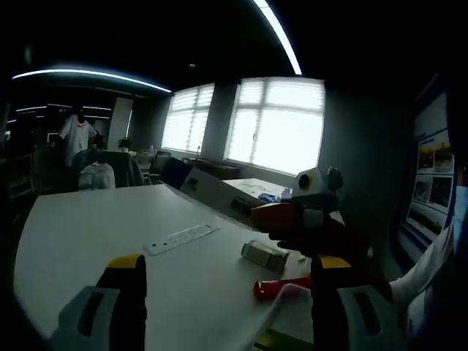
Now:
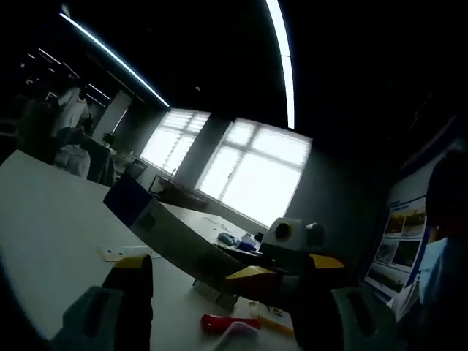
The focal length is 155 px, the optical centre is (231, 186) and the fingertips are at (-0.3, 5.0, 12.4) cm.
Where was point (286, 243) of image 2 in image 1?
[308, 191]
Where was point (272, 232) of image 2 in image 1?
[297, 184]
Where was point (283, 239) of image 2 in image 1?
[305, 188]
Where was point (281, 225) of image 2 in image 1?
[302, 177]
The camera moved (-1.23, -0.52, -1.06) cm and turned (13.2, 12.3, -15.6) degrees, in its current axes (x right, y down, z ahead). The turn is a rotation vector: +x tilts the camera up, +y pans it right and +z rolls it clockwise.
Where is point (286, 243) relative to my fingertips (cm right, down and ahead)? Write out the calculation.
In image 1: (308, 191)
Lens distortion: too large to triangulate
Depth by eye ~ 19.3 cm
Right of the camera ~ 7.5 cm
Down from the camera ~ 7.8 cm
From the fingertips = (right, down, depth) - fingertips = (7.5, 7.8, 19.3) - (-0.3, 5.0, 12.4) = (7.8, 2.8, 6.9) cm
Would the fingertips close on that exact spot? no
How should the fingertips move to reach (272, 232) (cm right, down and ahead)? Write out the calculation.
In image 1: (297, 184)
Lens distortion: too large to triangulate
Depth by eye ~ 21.8 cm
Right of the camera ~ 6.1 cm
Down from the camera ~ 6.9 cm
From the fingertips = (right, down, depth) - fingertips = (6.1, 6.9, 21.8) - (-0.3, 5.0, 12.4) = (6.4, 1.9, 9.4) cm
Would the fingertips close on that exact spot? no
